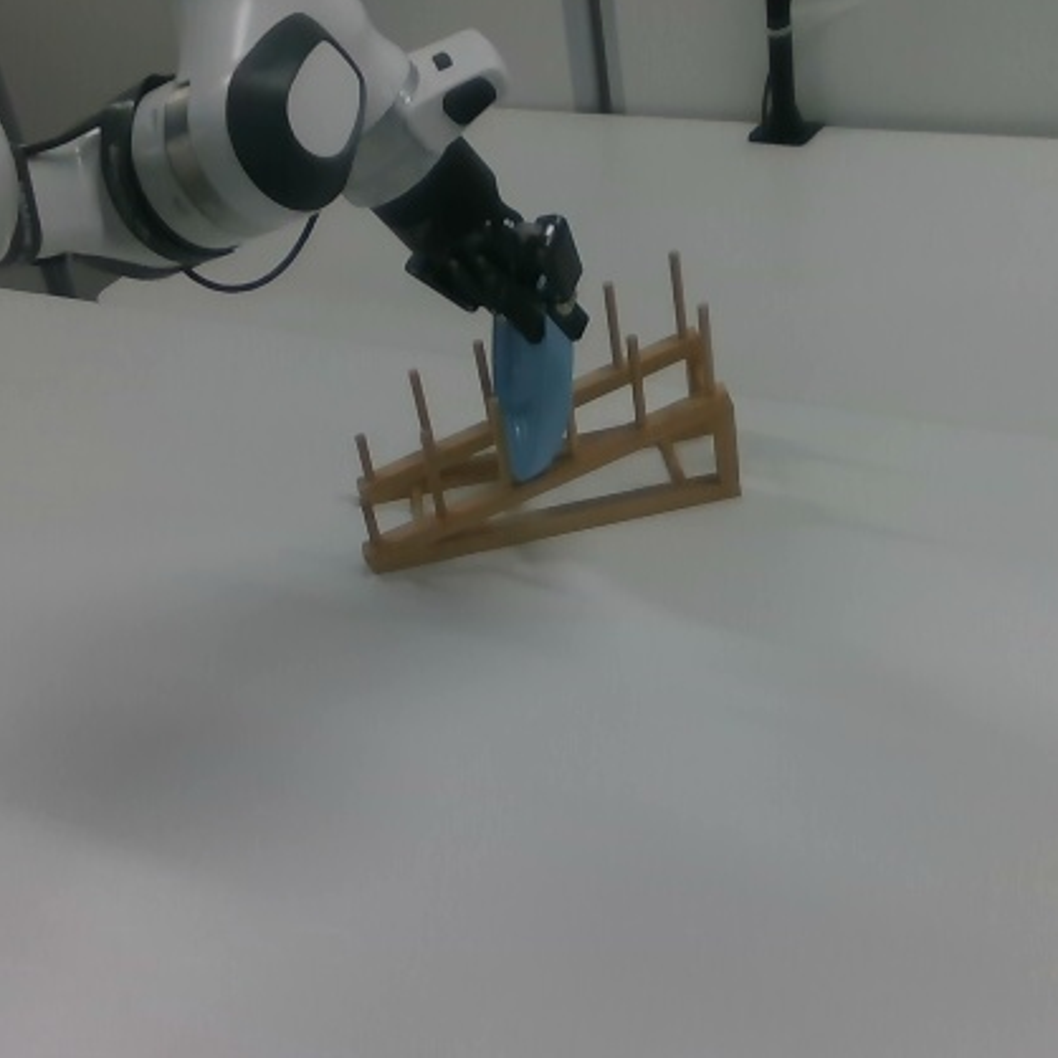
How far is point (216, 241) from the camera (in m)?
0.87
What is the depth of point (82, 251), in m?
0.86
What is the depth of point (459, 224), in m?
0.97
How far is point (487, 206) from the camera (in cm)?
97.6
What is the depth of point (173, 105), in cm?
83.0
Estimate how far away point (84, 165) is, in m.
0.86
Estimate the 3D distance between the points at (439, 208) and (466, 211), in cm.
1.9
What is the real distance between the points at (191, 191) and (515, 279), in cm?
25.0
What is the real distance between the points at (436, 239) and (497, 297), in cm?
9.8
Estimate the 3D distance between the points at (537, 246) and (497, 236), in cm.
2.9
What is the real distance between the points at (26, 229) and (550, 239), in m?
0.32
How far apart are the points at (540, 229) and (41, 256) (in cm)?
31.0
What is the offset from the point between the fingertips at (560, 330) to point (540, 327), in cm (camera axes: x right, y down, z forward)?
-1.4, -0.3, 1.1
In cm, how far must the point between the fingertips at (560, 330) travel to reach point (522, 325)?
2.7
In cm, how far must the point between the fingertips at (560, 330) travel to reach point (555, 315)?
3.9
